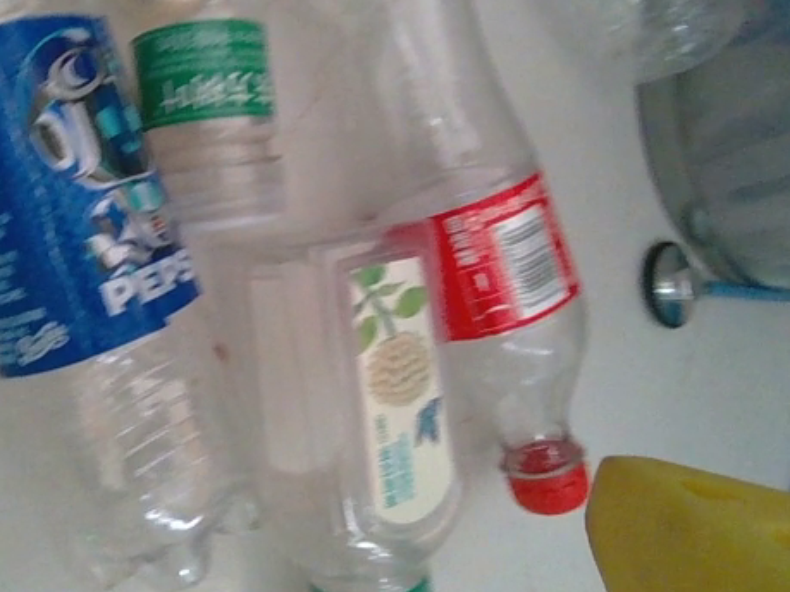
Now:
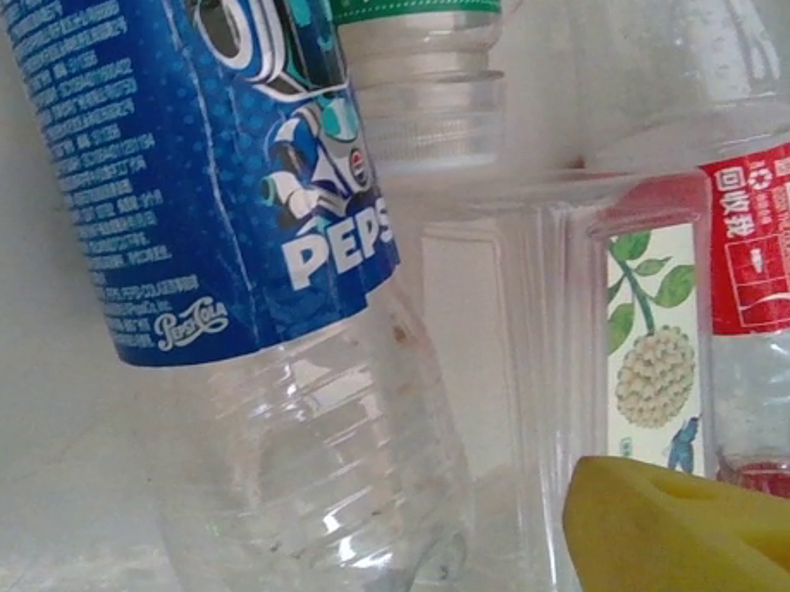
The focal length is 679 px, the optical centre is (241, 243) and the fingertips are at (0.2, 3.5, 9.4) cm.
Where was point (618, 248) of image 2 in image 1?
[361, 277]
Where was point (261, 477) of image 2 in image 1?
[96, 448]
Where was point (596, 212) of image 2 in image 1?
[341, 252]
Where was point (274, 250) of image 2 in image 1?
[95, 288]
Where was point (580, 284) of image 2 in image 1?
[333, 304]
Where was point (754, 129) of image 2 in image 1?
[465, 188]
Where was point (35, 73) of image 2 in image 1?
out of view
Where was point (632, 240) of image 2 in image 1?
[372, 270]
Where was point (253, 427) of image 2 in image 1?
[88, 413]
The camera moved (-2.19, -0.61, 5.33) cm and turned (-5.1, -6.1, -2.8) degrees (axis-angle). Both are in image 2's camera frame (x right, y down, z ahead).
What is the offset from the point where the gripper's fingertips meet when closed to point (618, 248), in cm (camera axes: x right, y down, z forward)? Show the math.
Same point in image 1: (361, 277)
Lens distortion: small
Without the rotation = (361, 277) rotated by (5.1, 6.1, 2.8) degrees = (437, 224)
Disparity in x = 437 − 618 = -181 px
Pixels from centre = 437 − 241 = 196 px
Depth = (focal length × move right − pixels from centre × move ahead) ÷ disparity = (679 × (-2.19) − 196 × 5.33) ÷ (-181) = (-1487.01 − 1044.68) ÷ (-181) = -2531.69 ÷ (-181) = 14.0 cm
Right of the camera = (x − centre x) × depth ÷ focal length = (618 − 241) × 14.0 ÷ 679 = 7.8 cm
Down from the camera = (y − centre y) × depth ÷ focal length = (248 − 243) × 14.0 ÷ 679 = 0.1 cm
Offset = (right, down, depth) − fingertips = (7.8, 0.1, 14.0) − (0.2, 3.5, 9.4) = (7.6, -3.4, 4.6) cm
If I closed now, would that point be between the fingertips? no
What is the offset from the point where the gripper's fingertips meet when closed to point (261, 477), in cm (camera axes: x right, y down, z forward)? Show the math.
Same point in image 1: (96, 448)
Lens distortion: small
Without the rotation = (96, 448) rotated by (5.1, 6.1, 2.8) degrees = (165, 375)
Disparity in y = 375 − 477 = -102 px
Pixels from centre = 375 − 243 = 132 px
Depth = (focal length × move down − pixels from centre × move ahead) ÷ disparity = (679 × (-0.61) − 132 × 5.33) ÷ (-102) = (-414.19 − 703.56) ÷ (-102) = -1117.75 ÷ (-102) = 11.0 cm
Right of the camera = (x − centre x) × depth ÷ focal length = (261 − 241) × 11.0 ÷ 679 = 0.3 cm
Down from the camera = (y − centre y) × depth ÷ focal length = (477 − 243) × 11.0 ÷ 679 = 3.8 cm
Offset = (right, down, depth) − fingertips = (0.3, 3.8, 11.0) − (0.2, 3.5, 9.4) = (0.1, 0.3, 1.6) cm
If I closed now, would that point be between the fingertips? maybe
